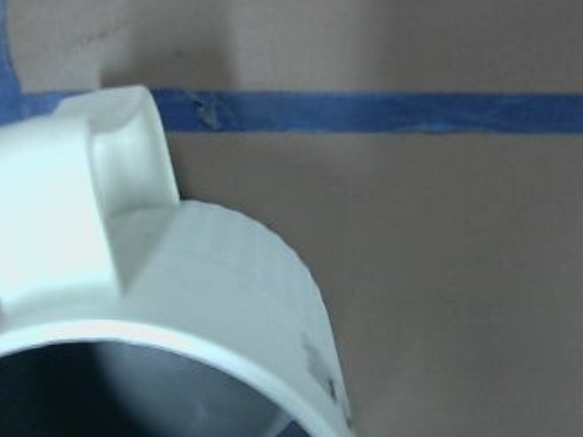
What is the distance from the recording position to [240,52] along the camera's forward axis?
0.197 meters

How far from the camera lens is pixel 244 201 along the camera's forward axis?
0.205 m

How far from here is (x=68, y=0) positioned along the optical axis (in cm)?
19.3

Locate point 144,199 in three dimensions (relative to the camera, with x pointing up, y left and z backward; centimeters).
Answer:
(0.4, 3.4, -19.2)

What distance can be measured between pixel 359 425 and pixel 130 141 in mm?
100

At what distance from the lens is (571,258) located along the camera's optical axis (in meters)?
0.211

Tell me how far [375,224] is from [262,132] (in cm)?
3.7

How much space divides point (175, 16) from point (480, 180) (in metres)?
0.084

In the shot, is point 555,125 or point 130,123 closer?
point 130,123

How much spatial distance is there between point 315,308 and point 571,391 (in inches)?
3.24

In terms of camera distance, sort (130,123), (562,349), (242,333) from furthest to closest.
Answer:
(562,349), (130,123), (242,333)

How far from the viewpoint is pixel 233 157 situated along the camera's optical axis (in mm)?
203

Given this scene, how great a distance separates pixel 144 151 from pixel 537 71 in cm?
9.5

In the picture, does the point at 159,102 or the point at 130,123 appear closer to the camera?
the point at 130,123

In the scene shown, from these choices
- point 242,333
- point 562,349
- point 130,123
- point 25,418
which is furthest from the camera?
point 562,349

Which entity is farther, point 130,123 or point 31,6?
point 31,6

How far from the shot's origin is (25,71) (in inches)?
7.75

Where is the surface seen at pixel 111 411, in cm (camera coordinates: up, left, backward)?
(-5.1, 4.7, -21.7)

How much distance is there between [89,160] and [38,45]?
0.086m

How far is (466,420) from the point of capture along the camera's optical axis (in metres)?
0.221

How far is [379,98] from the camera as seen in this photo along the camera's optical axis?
20.0 centimetres

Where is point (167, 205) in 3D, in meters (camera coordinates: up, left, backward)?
(0.003, 0.029, -0.195)

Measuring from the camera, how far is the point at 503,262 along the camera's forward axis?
210 mm
